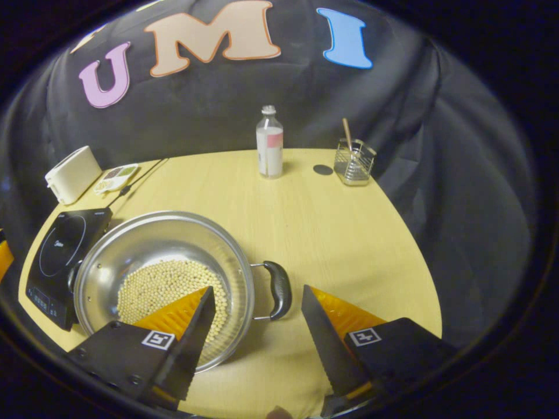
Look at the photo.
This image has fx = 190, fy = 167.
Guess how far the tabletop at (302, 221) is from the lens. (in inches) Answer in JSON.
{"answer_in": 14.2}
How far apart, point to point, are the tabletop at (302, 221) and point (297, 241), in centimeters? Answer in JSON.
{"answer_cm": 5.5}
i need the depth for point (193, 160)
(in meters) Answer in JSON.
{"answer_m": 0.541}
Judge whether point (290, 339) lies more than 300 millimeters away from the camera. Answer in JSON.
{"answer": false}
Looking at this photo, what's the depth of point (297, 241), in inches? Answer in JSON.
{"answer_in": 12.8}
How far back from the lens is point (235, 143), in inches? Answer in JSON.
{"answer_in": 22.1}
